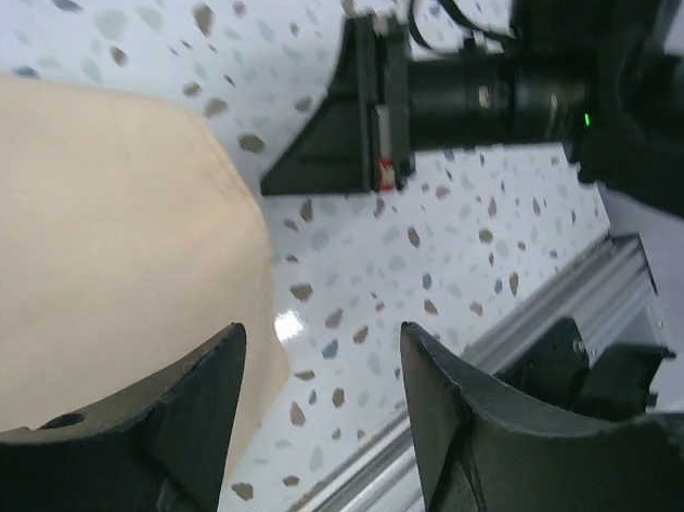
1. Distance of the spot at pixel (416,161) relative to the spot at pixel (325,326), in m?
Roughly 0.188 meters.
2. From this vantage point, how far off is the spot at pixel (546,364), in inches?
Depth: 17.6 inches.
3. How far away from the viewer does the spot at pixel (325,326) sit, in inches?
Looks like 14.3 inches.
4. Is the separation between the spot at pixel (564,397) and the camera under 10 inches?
no
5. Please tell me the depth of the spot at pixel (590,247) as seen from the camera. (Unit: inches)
It's 21.7 inches away.
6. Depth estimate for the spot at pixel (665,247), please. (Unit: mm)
Looks like 572 millimeters.
